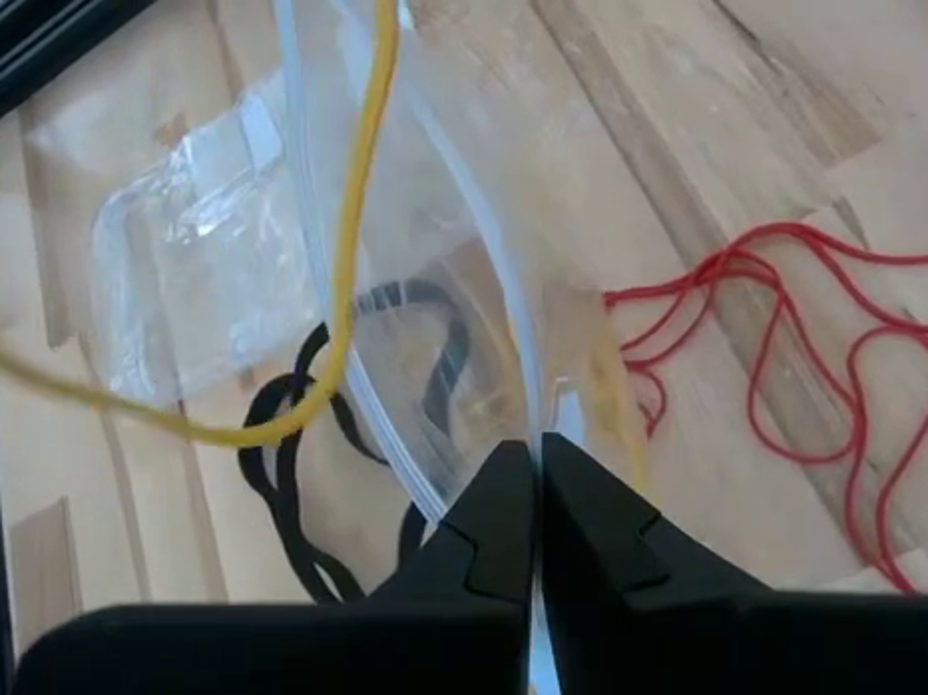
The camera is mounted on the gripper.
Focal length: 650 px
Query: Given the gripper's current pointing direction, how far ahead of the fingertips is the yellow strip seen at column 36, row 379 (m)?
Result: 0.252 m
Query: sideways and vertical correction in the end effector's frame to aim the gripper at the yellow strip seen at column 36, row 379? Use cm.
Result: Left 26.3 cm; down 8.8 cm
